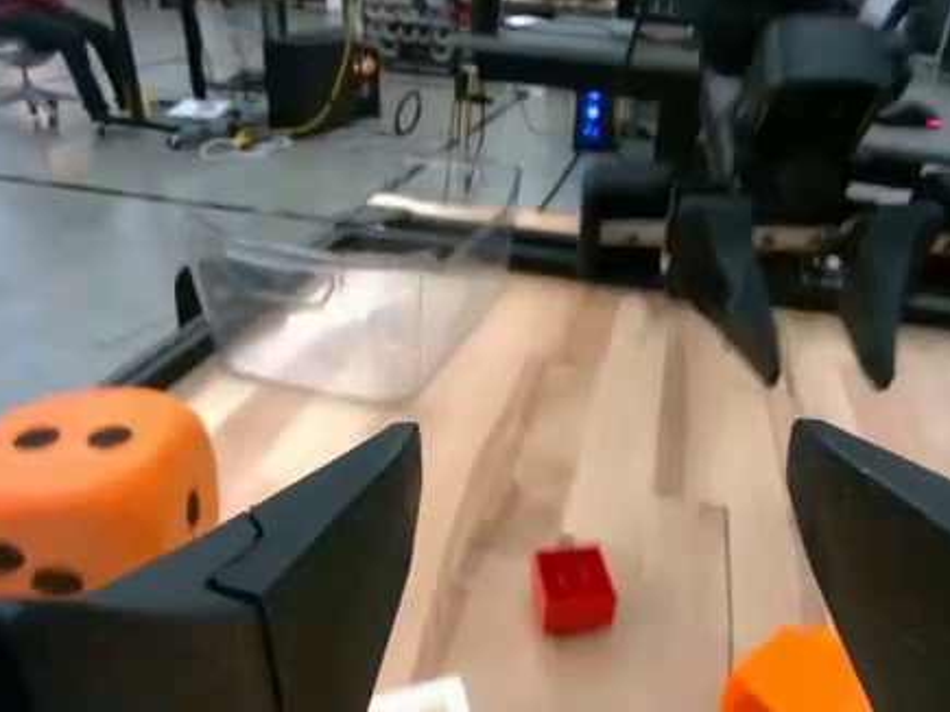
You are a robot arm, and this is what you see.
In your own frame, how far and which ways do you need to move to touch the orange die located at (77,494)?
left by 18.6 centimetres, down by 9.3 centimetres and forward by 12.6 centimetres
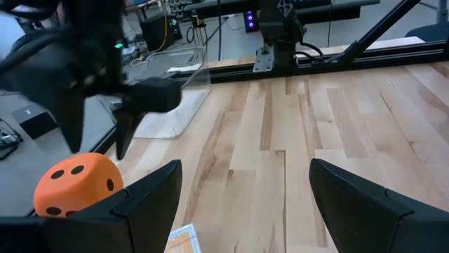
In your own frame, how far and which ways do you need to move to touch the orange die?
left by 19.3 centimetres, down by 10.3 centimetres and forward by 15.0 centimetres
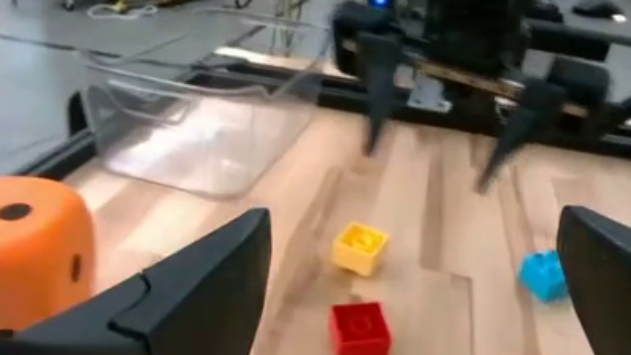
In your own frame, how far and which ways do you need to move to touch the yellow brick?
left by 2.1 centimetres, down by 15.1 centimetres and forward by 23.8 centimetres
